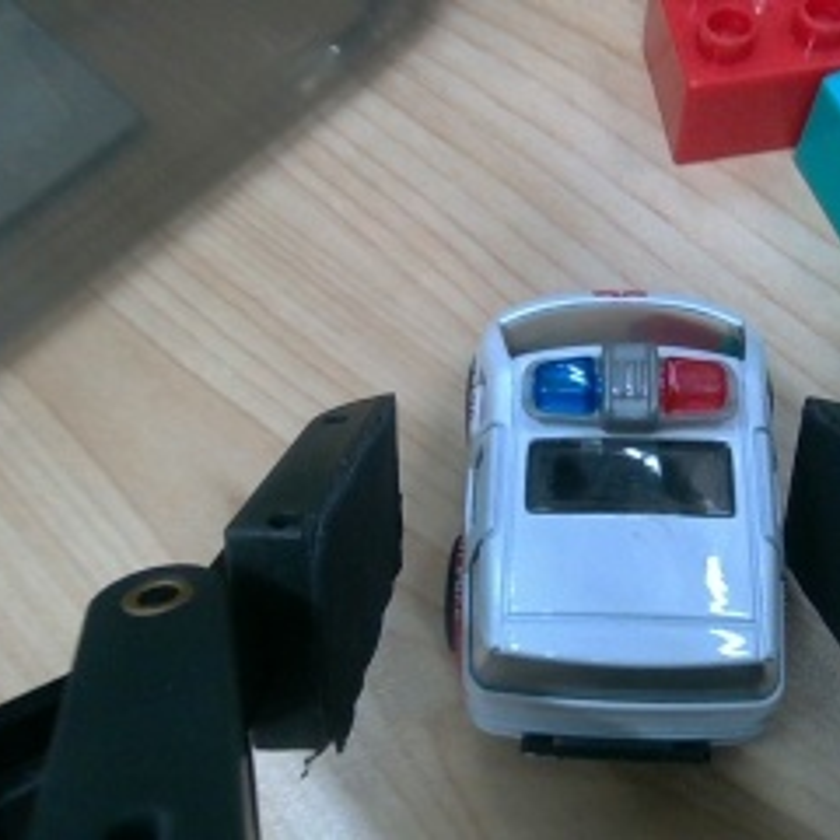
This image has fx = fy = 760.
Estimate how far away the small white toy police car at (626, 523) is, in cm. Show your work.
True span ≈ 2.9 cm
Opposite edges: (463, 523), (775, 523)
Span in the image = 775 − 463 = 312 px
Distance = focal length × true span / span in the image = 760 × 2.9 / 312 = 7.1 cm
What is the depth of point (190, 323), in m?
0.134
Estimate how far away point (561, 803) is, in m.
0.100
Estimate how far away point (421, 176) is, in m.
0.143
